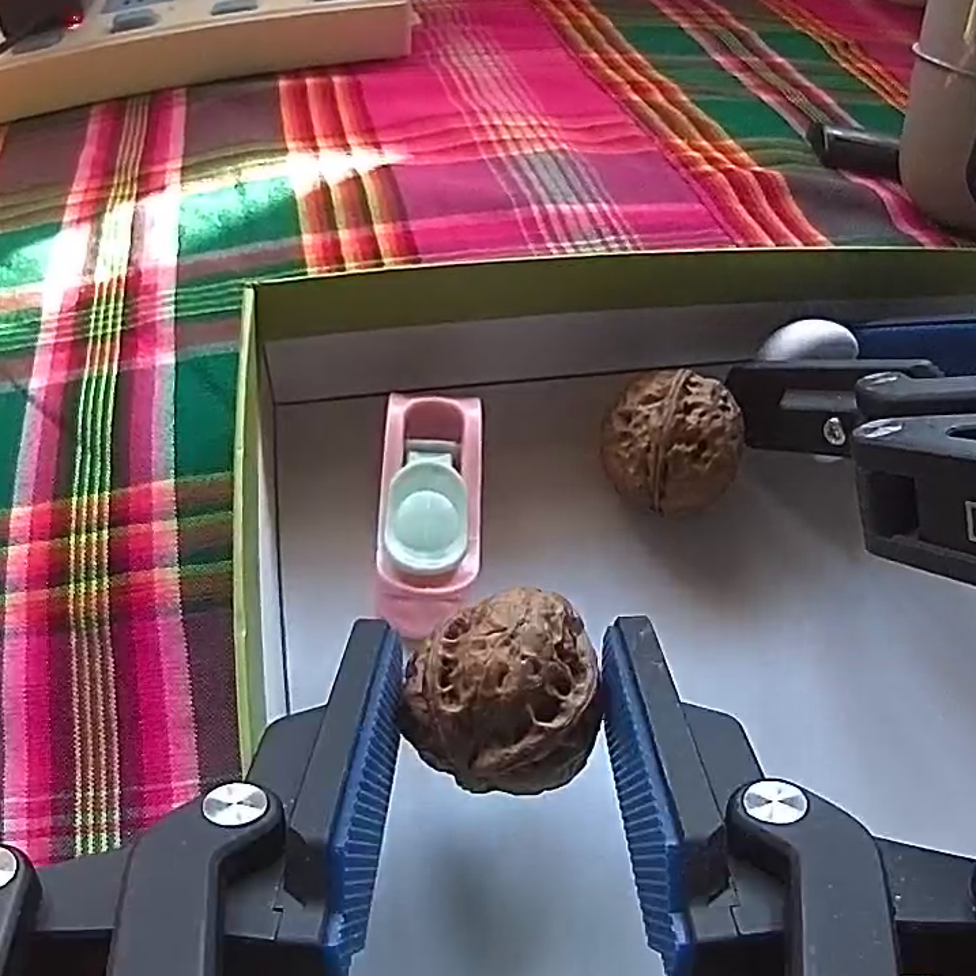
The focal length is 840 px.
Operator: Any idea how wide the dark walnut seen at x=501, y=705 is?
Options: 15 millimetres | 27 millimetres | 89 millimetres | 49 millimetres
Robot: 27 millimetres
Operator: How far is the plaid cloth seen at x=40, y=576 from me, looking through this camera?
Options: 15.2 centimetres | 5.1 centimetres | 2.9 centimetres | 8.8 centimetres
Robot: 15.2 centimetres
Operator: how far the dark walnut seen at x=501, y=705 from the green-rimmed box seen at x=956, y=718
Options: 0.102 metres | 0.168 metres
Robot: 0.102 metres
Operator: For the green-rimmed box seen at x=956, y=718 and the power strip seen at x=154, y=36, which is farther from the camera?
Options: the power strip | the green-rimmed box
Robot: the power strip
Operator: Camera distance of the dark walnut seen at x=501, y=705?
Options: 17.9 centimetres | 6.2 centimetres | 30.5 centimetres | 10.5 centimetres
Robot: 10.5 centimetres
